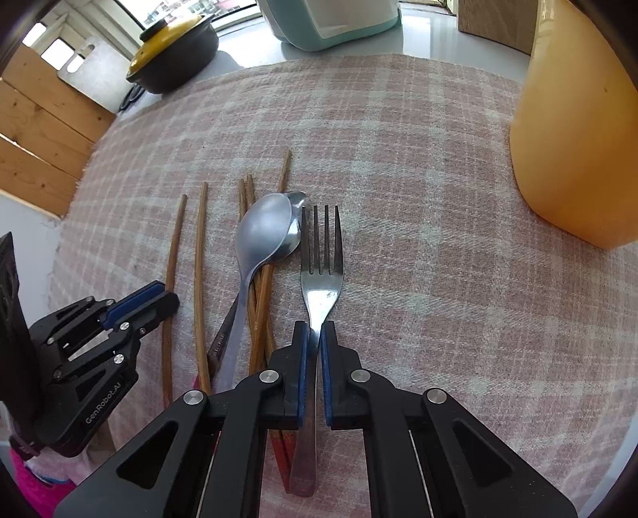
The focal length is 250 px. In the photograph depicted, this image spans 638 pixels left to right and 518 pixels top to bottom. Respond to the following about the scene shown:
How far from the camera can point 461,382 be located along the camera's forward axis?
0.339ft

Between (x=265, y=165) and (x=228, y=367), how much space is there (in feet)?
0.460

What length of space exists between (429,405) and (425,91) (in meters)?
0.206

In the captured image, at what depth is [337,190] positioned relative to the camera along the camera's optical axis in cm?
14.6

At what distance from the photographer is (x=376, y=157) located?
0.469 feet

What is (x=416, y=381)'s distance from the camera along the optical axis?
4.36 inches

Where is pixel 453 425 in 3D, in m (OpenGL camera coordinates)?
(0.041, -0.047, -0.052)

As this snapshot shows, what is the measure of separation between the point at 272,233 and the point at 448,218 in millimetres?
102

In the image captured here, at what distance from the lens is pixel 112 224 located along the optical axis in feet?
0.720

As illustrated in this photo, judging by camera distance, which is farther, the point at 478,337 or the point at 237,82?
the point at 237,82

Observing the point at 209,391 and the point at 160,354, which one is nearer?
the point at 209,391

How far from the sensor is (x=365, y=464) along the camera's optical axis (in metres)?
0.105

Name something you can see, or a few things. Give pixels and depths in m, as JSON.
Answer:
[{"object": "fork", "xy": [321, 274], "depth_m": 0.135}]

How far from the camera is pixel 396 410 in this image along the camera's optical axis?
0.060 m

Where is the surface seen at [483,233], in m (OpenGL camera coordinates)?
(0.097, 0.018, -0.116)

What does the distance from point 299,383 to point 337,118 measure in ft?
0.564

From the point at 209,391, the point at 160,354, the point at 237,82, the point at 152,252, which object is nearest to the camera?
the point at 209,391

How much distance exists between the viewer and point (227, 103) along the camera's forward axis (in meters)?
0.201
